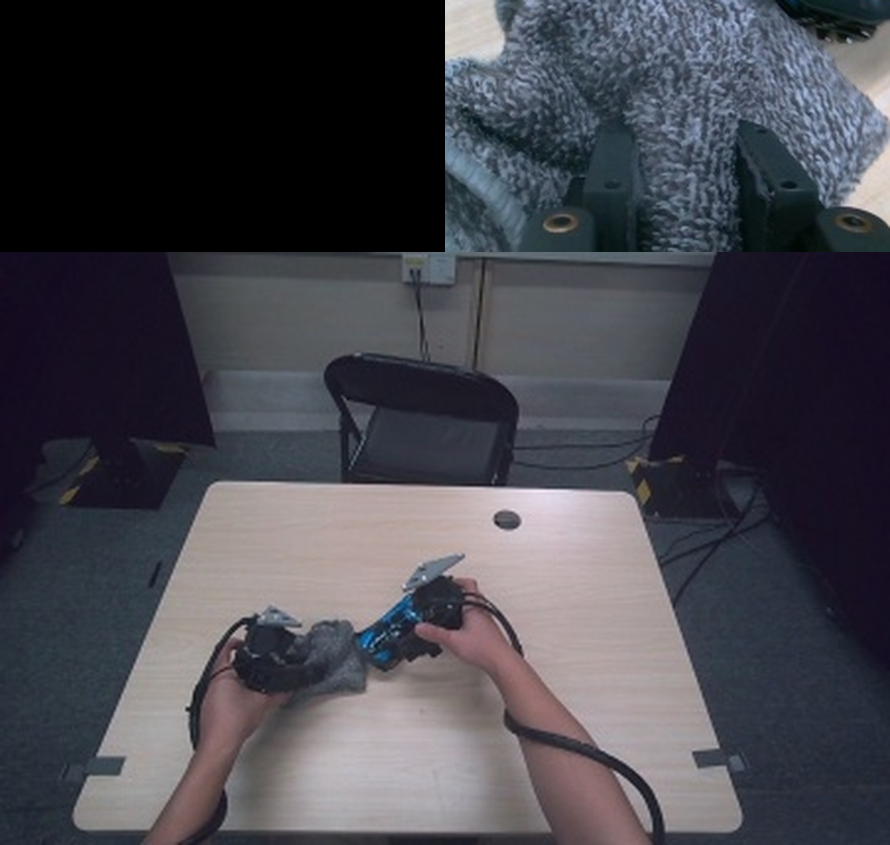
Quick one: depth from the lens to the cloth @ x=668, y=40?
About 0.092m.
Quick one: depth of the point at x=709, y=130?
About 0.089m.
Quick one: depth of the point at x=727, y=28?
About 0.099m.
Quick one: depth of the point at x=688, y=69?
About 0.092m.
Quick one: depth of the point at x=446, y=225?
About 0.086m.
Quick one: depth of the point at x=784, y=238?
About 0.074m.
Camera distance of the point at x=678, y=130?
Roughly 0.088m from the viewpoint.
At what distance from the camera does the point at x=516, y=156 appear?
Its depth is about 0.089m.
